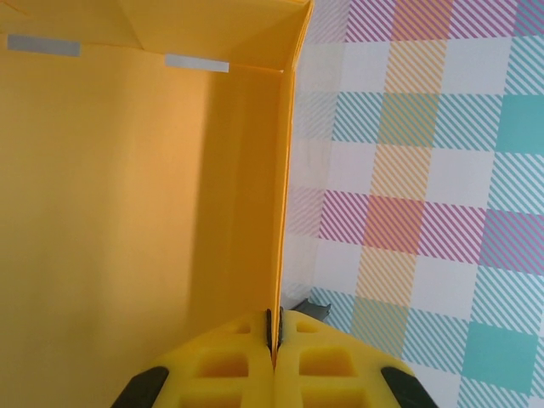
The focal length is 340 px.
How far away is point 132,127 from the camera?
0.359 ft

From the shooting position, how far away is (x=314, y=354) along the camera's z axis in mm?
70

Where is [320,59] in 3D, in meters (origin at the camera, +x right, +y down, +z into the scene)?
(0.073, -0.202, 0.460)

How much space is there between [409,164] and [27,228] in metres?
0.54

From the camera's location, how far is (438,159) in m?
0.53

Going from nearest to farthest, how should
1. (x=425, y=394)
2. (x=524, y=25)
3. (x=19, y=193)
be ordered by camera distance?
(x=425, y=394) → (x=19, y=193) → (x=524, y=25)

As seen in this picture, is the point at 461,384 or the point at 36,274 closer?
the point at 36,274

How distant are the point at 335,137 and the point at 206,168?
51.0cm

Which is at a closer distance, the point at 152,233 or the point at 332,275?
the point at 152,233

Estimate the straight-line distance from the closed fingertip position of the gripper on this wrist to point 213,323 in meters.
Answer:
0.03

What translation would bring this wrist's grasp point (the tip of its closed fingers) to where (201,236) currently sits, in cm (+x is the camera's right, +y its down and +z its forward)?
(-2.4, -2.4, 2.2)

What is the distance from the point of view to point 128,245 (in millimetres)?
112

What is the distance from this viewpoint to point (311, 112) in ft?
1.48

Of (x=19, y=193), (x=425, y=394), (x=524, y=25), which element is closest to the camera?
(x=425, y=394)

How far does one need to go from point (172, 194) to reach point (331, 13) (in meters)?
0.48

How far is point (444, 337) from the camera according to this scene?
1.718 feet

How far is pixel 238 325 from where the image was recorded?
0.08 m

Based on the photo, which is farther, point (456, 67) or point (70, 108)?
point (456, 67)

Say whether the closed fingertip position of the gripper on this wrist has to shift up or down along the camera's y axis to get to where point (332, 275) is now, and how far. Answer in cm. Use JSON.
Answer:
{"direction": "down", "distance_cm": 9.0}

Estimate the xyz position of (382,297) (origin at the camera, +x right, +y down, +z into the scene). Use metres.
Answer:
(0.191, 0.156, 0.559)

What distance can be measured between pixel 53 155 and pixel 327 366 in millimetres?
102

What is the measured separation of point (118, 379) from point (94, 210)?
0.06 meters

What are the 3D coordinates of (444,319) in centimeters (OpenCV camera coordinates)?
(27.9, 18.0, 52.4)

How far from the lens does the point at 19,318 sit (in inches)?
4.19

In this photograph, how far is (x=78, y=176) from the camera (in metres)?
0.11

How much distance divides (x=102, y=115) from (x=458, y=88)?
22.33 inches

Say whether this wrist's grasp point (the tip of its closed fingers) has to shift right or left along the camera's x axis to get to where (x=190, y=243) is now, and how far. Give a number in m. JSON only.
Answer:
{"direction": "left", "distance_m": 0.028}
